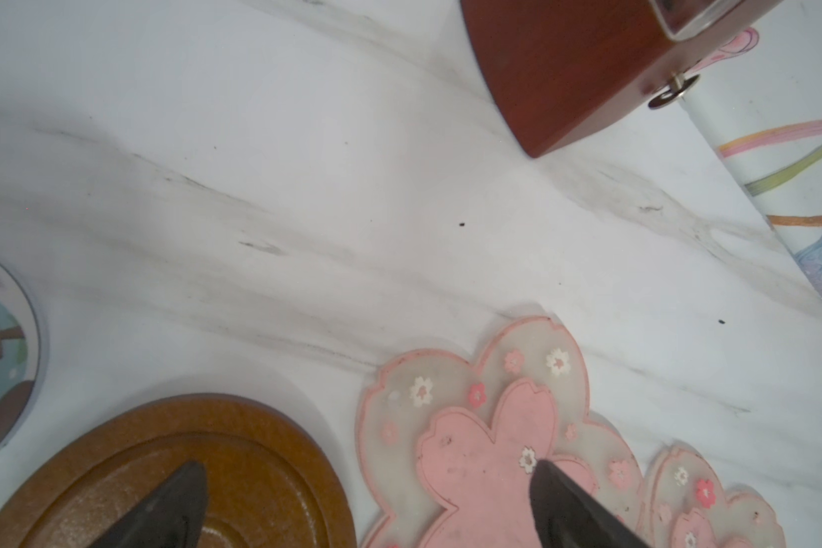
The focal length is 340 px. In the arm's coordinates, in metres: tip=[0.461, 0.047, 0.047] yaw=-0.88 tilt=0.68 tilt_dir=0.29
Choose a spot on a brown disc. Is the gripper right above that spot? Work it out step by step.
Brown disc: pixel (278, 541)
Going straight down, the gripper lands at: (335, 447)
Error right in the image: about -0.020 m
Error up in the image: about -0.026 m
Image right, in the arm's axes = (cos(yaw), sin(yaw)) = (cos(-0.88), sin(-0.88)) = (0.637, -0.771)
Image up, in the arm's axes = (-sin(yaw), cos(yaw)) = (0.771, 0.637)
Move = error right * image right + error up * image up = -0.020 * (0.637, -0.771) + (-0.026) * (0.771, 0.637) = (-0.033, -0.001) m
Goal = tip + move = (0.461, 0.047) + (-0.033, -0.001) = (0.428, 0.046) m
Distance to move = sqrt((-0.033)^2 + (-0.001)^2) = 0.033 m
Lined up (within 0.02 m)? 0.033 >= 0.02, so no
